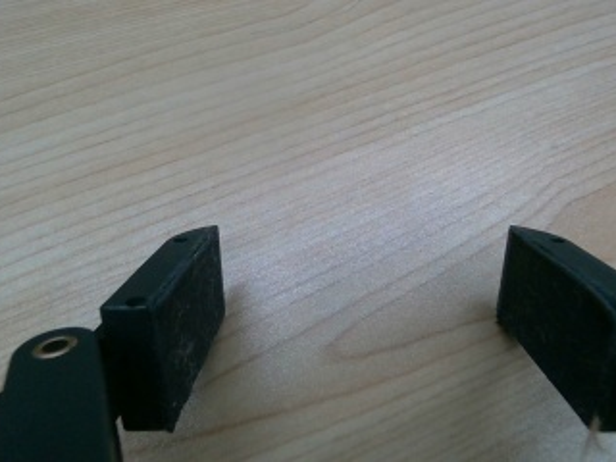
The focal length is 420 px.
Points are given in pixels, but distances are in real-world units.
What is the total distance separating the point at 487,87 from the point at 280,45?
0.254 ft

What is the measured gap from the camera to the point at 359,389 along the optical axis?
97 millimetres

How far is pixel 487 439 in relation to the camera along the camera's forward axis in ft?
0.30

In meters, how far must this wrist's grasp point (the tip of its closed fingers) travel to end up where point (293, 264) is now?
0.02

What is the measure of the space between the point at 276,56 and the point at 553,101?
99mm

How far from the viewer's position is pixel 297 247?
116mm

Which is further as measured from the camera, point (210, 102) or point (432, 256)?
point (210, 102)

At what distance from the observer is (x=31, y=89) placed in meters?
0.15

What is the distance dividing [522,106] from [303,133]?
7.5 centimetres

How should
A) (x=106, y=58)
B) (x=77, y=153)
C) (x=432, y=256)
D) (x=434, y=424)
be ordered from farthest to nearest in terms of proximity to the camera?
1. (x=106, y=58)
2. (x=77, y=153)
3. (x=432, y=256)
4. (x=434, y=424)

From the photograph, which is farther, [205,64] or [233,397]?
[205,64]

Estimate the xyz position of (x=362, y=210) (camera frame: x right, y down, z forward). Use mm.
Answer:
(16, -6, 121)

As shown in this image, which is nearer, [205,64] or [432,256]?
[432,256]

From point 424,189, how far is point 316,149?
0.04 m

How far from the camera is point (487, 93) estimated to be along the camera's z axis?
0.14 meters

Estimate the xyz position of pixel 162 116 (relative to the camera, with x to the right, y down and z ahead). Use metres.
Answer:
(-0.049, -0.038, 0.141)

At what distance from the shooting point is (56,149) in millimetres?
136

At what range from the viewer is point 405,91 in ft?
0.47

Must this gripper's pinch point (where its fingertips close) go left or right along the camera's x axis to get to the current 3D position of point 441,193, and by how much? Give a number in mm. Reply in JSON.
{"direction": "right", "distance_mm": 27}

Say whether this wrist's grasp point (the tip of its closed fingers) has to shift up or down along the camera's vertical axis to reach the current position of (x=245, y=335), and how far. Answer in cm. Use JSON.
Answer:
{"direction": "down", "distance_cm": 1.9}

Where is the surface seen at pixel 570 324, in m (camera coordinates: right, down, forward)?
(0.045, 0.016, 0.070)

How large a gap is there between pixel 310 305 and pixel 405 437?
0.04 m

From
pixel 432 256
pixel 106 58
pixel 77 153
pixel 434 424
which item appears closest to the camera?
pixel 434 424

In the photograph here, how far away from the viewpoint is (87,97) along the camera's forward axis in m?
0.15

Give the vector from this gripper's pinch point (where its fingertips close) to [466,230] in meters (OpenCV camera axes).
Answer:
(0.032, -0.008, 0.004)

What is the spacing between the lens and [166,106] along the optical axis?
14.4 centimetres
